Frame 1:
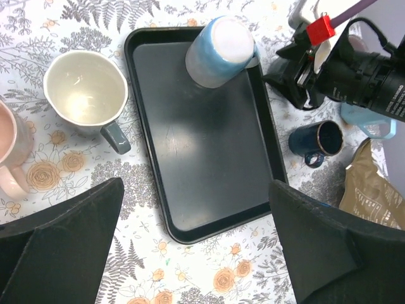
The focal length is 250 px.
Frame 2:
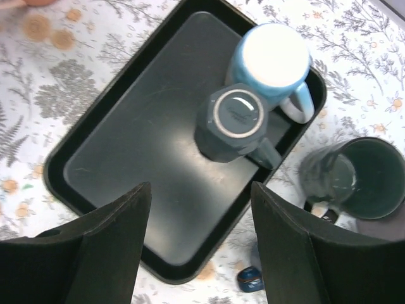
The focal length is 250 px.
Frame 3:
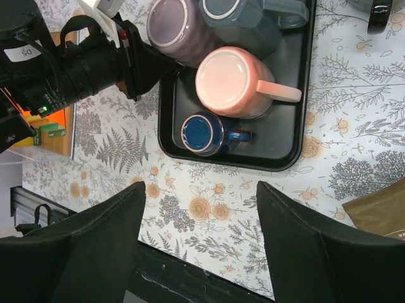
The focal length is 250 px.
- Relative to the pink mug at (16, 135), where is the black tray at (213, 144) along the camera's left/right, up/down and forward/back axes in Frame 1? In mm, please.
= right: 214, down: 1, forward: 180
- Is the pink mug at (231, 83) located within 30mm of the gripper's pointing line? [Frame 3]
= no
